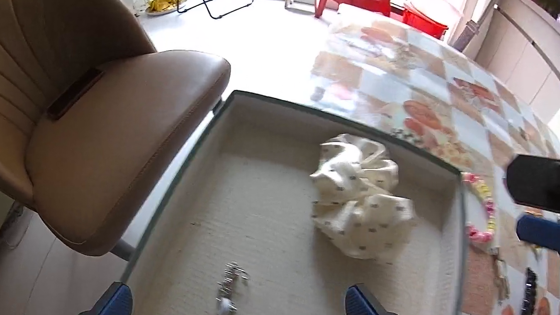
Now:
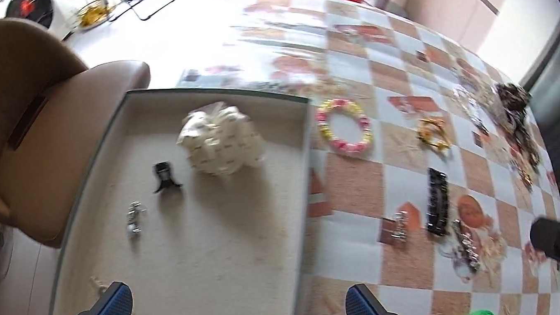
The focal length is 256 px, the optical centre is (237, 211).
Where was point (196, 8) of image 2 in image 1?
[272, 18]
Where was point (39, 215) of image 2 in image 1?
[68, 210]
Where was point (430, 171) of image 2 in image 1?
[527, 271]
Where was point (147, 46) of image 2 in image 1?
[220, 45]
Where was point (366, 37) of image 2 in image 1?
[480, 99]
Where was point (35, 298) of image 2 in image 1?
[43, 280]
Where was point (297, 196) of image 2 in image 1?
[431, 291]
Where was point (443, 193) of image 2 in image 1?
[532, 296]
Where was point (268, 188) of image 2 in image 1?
[406, 277]
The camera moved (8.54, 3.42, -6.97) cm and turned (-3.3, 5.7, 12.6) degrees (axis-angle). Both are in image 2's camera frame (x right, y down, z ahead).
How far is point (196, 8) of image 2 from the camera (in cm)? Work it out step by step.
Same point in image 1: (272, 18)
Lens distortion: too large to triangulate
Depth by eye ≈ 135.6 cm
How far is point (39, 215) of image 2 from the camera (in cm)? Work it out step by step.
Same point in image 1: (68, 210)
Lens distortion: too large to triangulate
Depth by eye ≈ 39.5 cm
